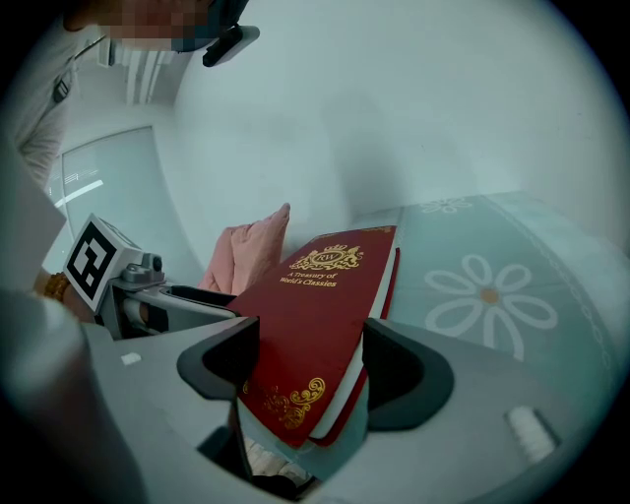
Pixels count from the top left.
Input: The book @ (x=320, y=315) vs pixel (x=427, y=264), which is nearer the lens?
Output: book @ (x=320, y=315)
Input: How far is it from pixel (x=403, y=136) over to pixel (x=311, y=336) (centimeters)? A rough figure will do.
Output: 58
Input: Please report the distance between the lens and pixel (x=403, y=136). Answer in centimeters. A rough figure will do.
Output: 36
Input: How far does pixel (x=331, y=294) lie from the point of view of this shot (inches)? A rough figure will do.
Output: 5
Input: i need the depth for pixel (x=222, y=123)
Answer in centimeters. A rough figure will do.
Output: 73
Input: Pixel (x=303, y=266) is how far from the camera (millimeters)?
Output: 160
